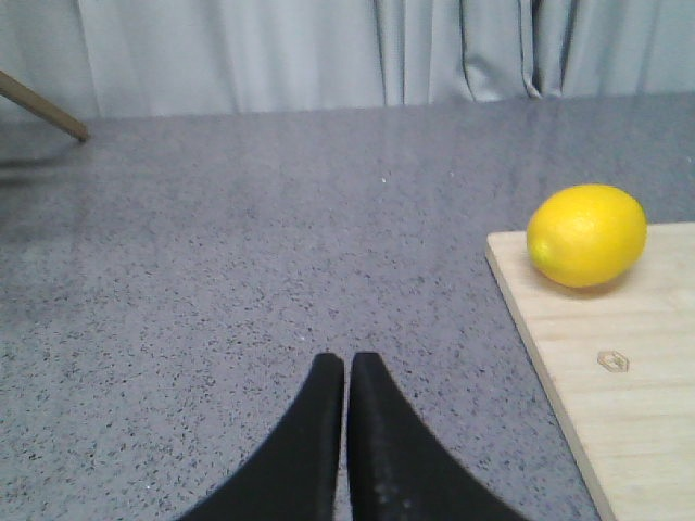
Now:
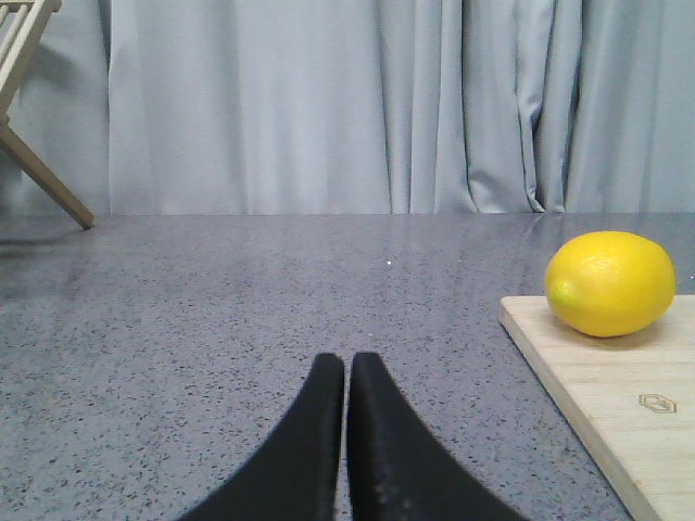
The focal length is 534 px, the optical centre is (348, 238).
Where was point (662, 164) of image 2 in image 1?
[668, 41]
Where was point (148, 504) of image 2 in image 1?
[193, 464]
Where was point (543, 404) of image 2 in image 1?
[517, 351]
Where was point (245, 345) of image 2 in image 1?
[256, 293]
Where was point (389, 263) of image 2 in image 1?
[384, 180]
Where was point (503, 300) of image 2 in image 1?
[489, 237]
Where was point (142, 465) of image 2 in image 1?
[184, 426]
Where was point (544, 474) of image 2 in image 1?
[512, 426]
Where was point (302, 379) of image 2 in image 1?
[309, 331]
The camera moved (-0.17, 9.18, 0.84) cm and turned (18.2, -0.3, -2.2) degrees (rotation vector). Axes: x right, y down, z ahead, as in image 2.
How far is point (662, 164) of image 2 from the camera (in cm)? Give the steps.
In image 1: (668, 41)
Lens distortion: small
Without the rotation = (668, 41) rotated by (-18.2, 0.3, 2.2) degrees = (657, 230)
Parallax in y = 230 - 164 = 66 px
Pixels from centre = 230 - 238 = -8 px
Depth = (focal length × move down - pixels from centre × move ahead) / parallax = (534 × 9.18 - (-8) × 0.84) / 66 = (4902.12 - (-6.72)) / 66 = 4908.84 / 66 = 74.4 cm
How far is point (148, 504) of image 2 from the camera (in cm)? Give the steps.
In image 1: (193, 464)
Lens distortion: small
Without the rotation = (193, 464) rotated by (-18.2, 0.3, 2.2) degrees = (148, 695)
Parallax in y = 695 - 504 = 191 px
Pixels from centre = 695 - 238 = 457 px
Depth = (focal length × move down - pixels from centre × move ahead) / parallax = (534 × 9.18 - 457 × 0.84) / 191 = (4902.12 - 383.88) / 191 = 4518.24 / 191 = 23.7 cm
